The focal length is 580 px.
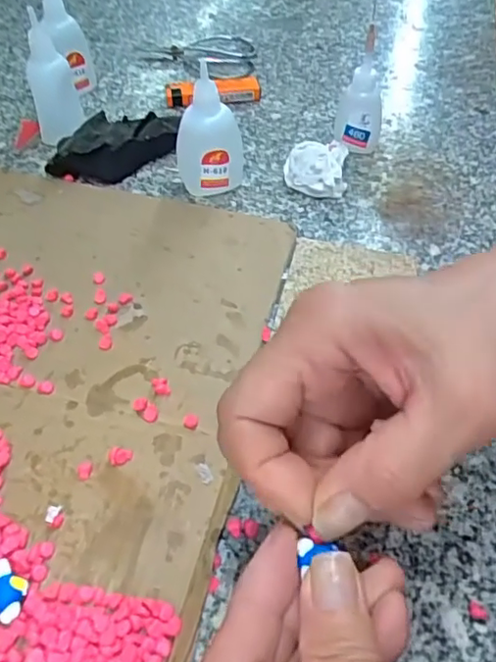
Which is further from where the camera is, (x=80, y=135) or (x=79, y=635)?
(x=80, y=135)

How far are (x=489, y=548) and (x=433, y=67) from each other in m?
0.461

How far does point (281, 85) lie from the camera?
1.692 ft

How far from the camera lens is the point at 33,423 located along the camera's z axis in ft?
0.950

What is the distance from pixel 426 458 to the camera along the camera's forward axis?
169 mm

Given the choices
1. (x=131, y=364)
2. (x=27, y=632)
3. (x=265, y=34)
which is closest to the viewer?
(x=27, y=632)

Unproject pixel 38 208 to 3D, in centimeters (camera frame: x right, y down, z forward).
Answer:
(-14.1, -8.3, 39.4)

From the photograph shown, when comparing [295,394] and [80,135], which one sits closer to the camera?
[295,394]

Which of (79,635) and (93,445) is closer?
(79,635)

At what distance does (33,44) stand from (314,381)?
0.350 metres

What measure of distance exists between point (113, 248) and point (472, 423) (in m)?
0.262

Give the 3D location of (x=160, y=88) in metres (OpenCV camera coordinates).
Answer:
(-0.078, -0.215, 0.512)

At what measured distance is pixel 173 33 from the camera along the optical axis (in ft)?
1.916

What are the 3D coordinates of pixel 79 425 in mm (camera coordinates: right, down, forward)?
(-82, 45, 289)

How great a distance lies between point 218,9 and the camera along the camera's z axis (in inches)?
24.63

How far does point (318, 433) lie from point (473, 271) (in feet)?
0.260

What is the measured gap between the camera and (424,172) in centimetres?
43.4

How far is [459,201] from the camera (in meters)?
0.412

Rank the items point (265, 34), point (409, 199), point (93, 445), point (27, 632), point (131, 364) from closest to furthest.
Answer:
point (27, 632)
point (93, 445)
point (131, 364)
point (409, 199)
point (265, 34)

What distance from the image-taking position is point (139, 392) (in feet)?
0.982

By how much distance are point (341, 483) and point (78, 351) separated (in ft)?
0.611

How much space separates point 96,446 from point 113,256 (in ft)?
0.425

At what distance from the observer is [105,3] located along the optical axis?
62.7 cm
